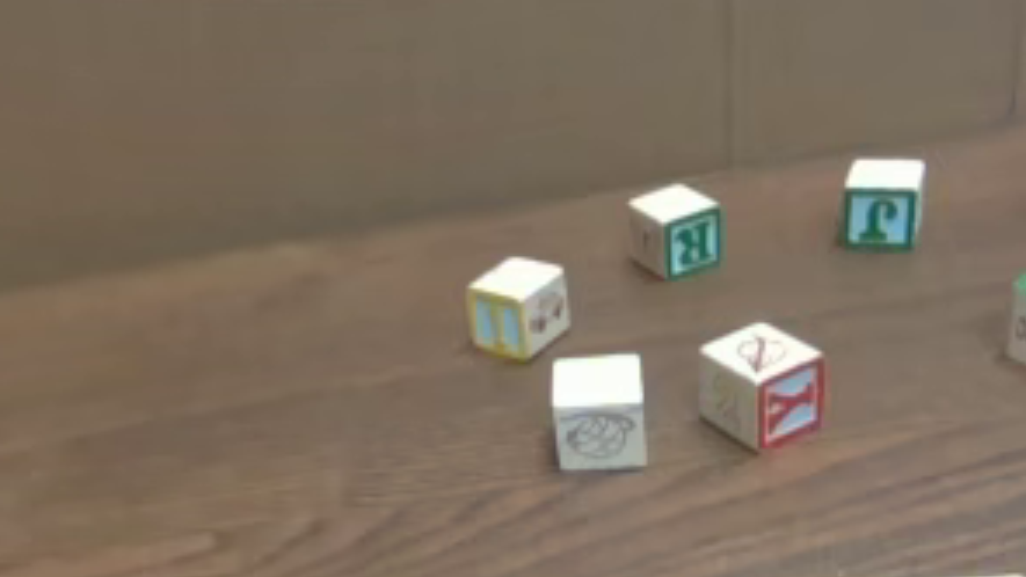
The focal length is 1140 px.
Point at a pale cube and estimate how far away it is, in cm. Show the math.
Position in the image: (763, 373)
Edge pixels: (700, 387), (826, 387)
Span in the image = 826 - 700 = 126 px
Actual span ≈ 4.1 cm
Distance from the camera = focal length · actual span / span in the image = 1140 · 4.1 / 126 = 37.1 cm
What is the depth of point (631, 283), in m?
0.513
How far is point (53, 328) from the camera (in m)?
0.586
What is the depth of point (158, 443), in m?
0.467
